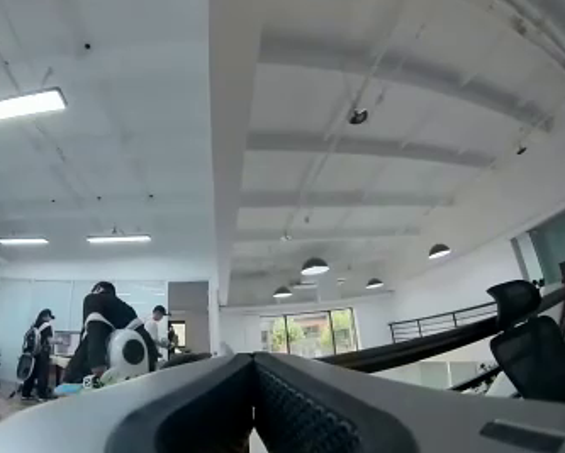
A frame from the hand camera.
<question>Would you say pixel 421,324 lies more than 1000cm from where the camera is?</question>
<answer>No.</answer>
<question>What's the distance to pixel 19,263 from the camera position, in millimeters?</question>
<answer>Approximately 4314mm.</answer>
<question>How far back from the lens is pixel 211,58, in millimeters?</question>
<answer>Approximately 939mm.</answer>
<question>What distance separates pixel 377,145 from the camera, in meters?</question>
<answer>Approximately 4.132m.</answer>
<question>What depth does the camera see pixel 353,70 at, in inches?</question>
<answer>Approximately 103.0in.</answer>
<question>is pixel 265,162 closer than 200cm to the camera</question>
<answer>No.</answer>
